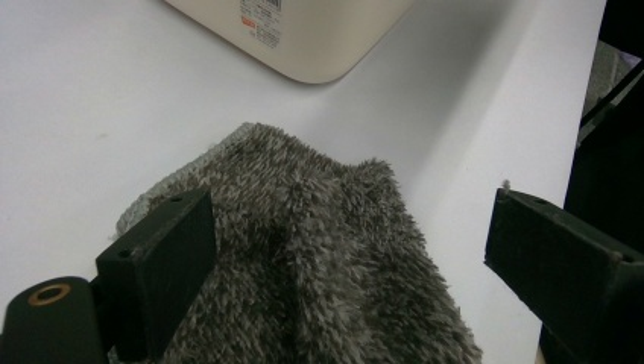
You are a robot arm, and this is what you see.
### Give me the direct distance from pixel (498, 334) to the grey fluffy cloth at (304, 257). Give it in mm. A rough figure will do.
Close to 127 mm.

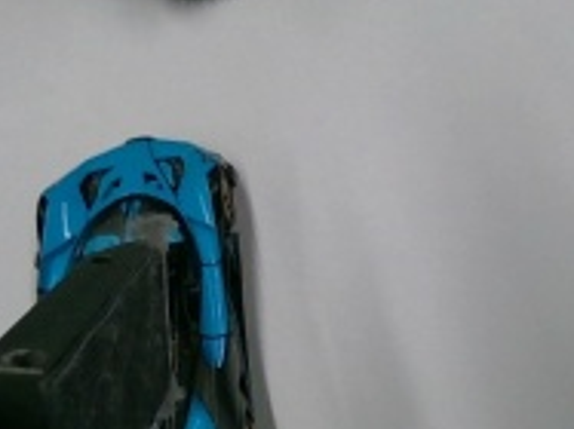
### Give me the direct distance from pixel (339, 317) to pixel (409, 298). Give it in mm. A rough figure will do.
Close to 25 mm.

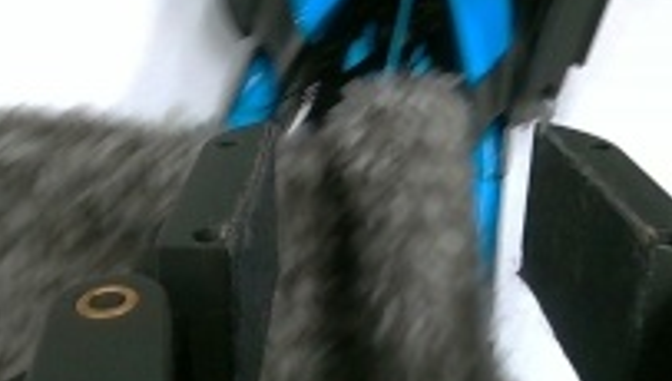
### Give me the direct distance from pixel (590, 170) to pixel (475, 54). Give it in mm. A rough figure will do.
Close to 85 mm.

